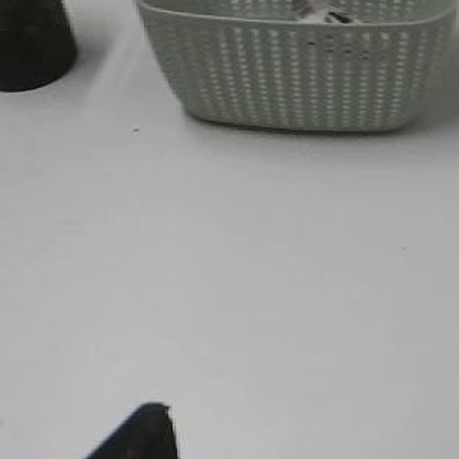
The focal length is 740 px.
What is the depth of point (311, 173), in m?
0.484
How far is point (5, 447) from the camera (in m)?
0.371
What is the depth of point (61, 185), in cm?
48.7
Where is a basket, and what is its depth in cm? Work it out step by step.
Location: (240, 64)
Endpoints: (153, 49), (444, 49)
Span in pixels = 444 − 153 = 291 px
True span ≈ 18.3 cm
Distance from the camera = focal length × true span ÷ span in pixels = 740 × 18.3 ÷ 291 = 46.5 cm
